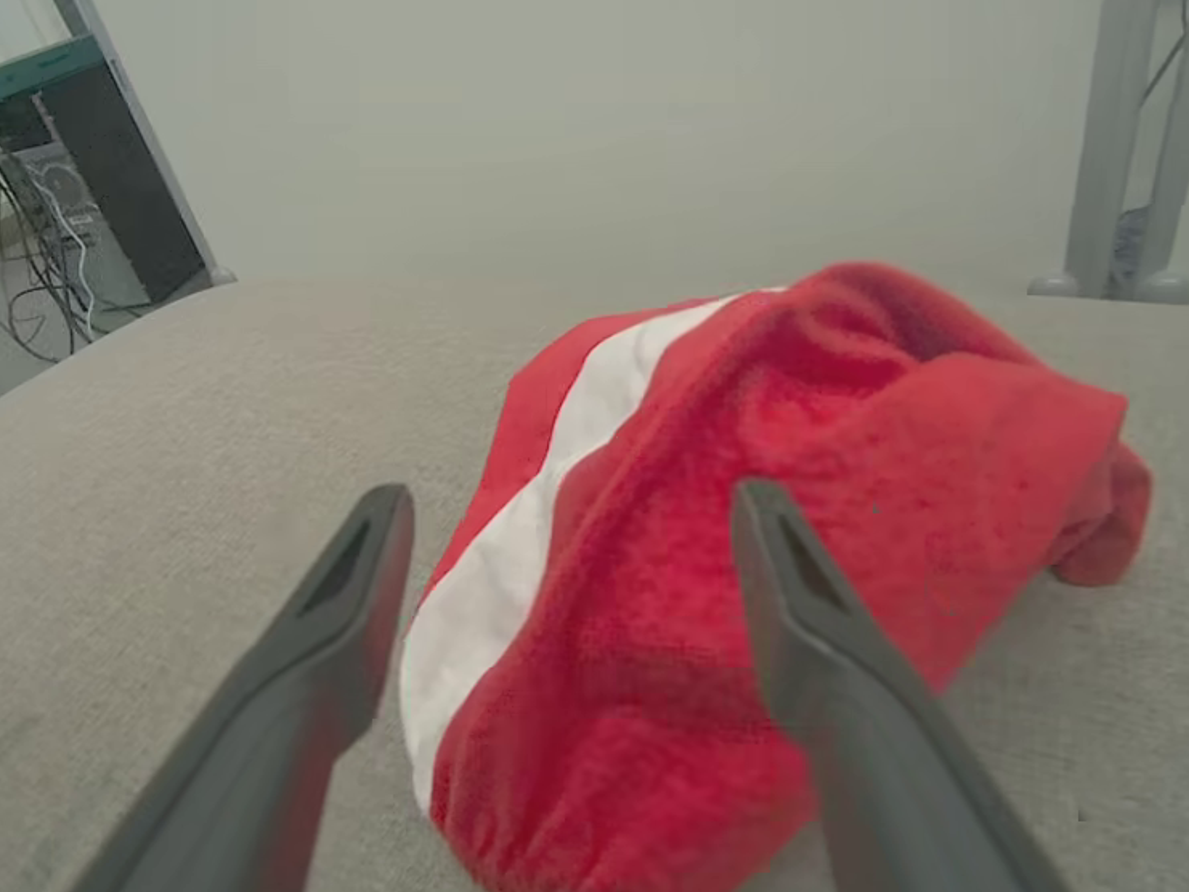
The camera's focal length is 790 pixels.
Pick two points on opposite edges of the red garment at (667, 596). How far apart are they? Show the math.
Actual size ≈ 15.9 cm
Edges: (419, 799), (996, 329)
Apparent size = √((996 − 419)² + (799 − 329)²) = 744 px
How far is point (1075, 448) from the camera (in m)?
0.135
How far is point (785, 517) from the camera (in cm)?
9.5
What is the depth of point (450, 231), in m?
0.836
